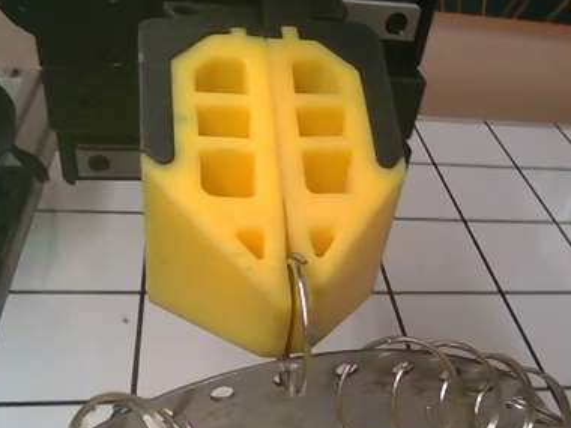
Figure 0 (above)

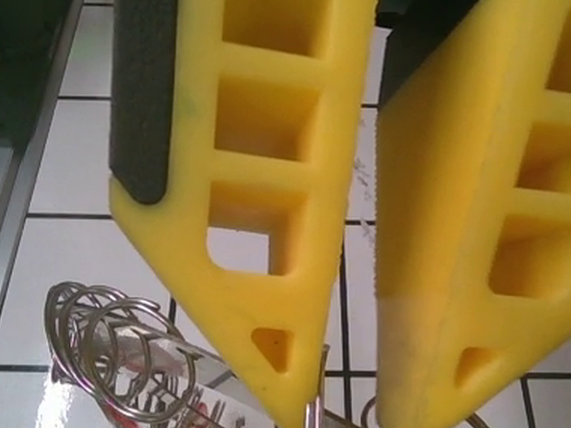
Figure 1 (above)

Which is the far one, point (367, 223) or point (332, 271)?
point (367, 223)

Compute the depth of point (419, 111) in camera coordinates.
3.7 inches

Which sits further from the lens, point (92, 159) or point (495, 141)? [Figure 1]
point (92, 159)

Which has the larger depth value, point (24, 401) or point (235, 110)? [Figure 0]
point (24, 401)

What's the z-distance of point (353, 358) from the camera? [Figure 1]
12.9 inches

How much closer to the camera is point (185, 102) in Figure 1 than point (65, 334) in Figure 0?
13.9 inches

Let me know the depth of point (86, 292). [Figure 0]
17.7 inches

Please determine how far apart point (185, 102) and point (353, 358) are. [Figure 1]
11.2 inches

